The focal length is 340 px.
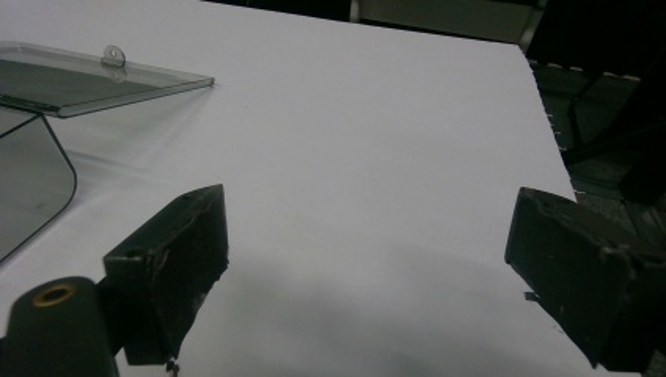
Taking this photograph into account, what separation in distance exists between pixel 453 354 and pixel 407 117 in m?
0.16

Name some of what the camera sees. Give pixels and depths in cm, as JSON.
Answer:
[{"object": "lid", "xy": [85, 74], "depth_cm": 25.1}]

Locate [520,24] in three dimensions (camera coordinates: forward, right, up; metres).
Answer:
(1.443, 0.807, 0.705)

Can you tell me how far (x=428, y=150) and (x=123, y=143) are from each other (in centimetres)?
18.3

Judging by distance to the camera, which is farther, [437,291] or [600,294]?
[437,291]

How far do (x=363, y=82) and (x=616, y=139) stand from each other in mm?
1208

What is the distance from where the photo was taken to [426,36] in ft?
1.18

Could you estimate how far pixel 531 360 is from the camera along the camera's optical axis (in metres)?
0.12

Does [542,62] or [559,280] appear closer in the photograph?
[559,280]

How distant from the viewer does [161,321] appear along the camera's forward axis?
0.06 m

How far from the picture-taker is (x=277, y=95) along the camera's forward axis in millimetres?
252

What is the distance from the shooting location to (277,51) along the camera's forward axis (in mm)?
310

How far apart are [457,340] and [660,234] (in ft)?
4.34

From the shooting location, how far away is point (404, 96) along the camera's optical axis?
0.26 meters

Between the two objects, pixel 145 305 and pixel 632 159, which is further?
pixel 632 159

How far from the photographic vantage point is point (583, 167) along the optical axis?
49.55 inches

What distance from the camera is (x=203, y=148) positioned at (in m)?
0.20

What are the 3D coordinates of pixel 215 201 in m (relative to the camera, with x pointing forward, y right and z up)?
(0.085, -0.029, -0.003)
